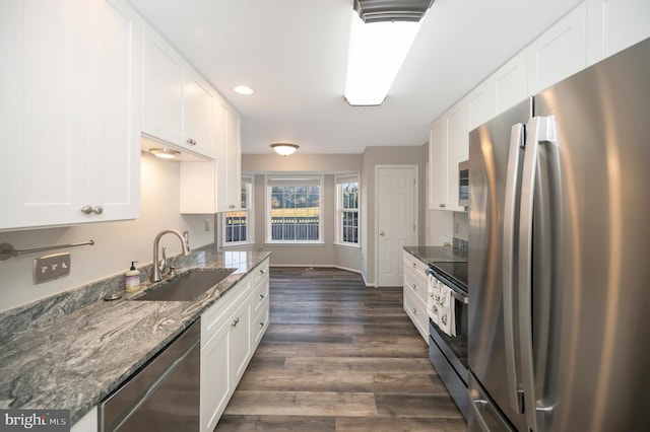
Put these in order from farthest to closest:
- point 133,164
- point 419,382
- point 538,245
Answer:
point 419,382, point 133,164, point 538,245

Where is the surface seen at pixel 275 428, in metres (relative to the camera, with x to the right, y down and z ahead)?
(-0.32, 1.40, 1.66)

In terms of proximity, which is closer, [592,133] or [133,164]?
[592,133]

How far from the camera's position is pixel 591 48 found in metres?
1.20

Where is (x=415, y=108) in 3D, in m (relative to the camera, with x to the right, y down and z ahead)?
(0.97, -1.16, 2.70)

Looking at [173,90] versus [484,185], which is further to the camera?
[173,90]

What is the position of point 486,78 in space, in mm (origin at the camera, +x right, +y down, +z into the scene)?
(1307, -1111, 2031)

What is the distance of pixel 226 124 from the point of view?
97.0 inches

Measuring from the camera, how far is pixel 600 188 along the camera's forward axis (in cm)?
63

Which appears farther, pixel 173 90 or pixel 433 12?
pixel 173 90

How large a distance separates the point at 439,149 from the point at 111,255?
3.17 metres

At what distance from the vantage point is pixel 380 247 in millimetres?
4605

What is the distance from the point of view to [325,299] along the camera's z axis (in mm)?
3984

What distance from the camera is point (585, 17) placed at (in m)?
1.23

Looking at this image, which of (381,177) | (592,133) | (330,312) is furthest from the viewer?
(381,177)

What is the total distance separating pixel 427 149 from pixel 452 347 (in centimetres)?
340

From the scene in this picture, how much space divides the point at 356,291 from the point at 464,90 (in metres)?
3.29

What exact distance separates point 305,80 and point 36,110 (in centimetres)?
164

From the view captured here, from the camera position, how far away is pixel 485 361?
1.07 metres

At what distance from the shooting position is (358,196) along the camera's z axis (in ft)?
18.0

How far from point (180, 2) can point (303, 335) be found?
295 cm

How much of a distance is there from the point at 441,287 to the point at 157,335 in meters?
1.91

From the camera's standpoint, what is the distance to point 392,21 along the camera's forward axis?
1275 mm
